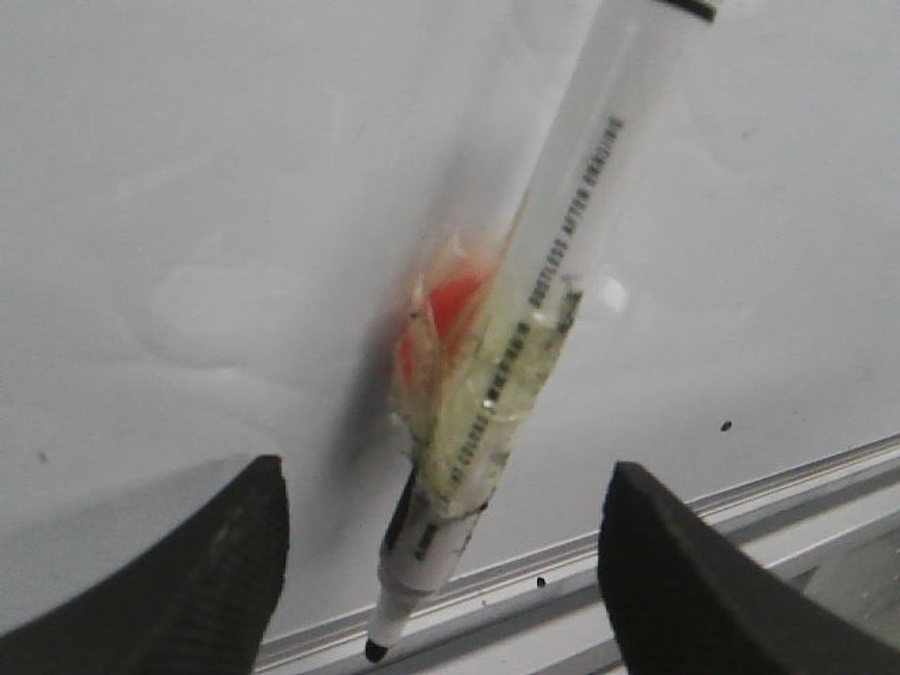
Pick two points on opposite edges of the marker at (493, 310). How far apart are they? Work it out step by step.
Actual size: about 2.8 cm
Endpoints: (421, 277), (563, 342)
Apparent size = sqrt((563 - 421)^2 + (342 - 277)^2) = 156 px
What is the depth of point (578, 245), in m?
0.105
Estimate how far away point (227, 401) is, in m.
0.114
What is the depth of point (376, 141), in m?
0.103
